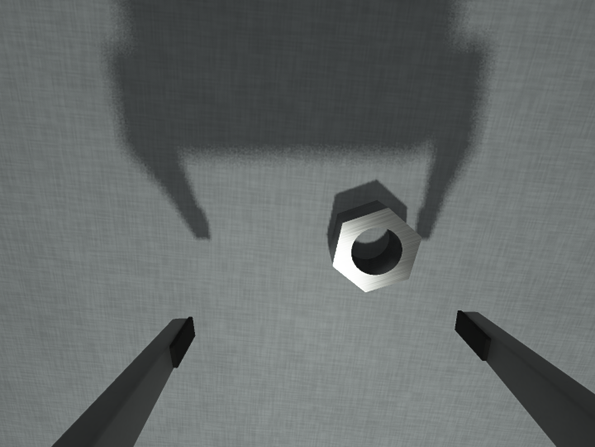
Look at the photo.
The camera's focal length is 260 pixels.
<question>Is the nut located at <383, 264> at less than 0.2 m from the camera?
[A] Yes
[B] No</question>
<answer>[A]</answer>
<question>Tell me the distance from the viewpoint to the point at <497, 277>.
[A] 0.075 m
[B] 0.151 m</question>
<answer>[B]</answer>
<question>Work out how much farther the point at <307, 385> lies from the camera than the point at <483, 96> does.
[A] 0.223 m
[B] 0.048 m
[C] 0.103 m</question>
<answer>[B]</answer>
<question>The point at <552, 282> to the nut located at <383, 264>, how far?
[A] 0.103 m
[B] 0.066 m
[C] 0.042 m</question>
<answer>[A]</answer>
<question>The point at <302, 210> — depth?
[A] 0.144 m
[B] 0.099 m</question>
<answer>[A]</answer>
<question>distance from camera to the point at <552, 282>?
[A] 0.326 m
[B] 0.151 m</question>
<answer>[B]</answer>
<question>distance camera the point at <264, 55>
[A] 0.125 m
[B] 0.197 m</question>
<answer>[A]</answer>
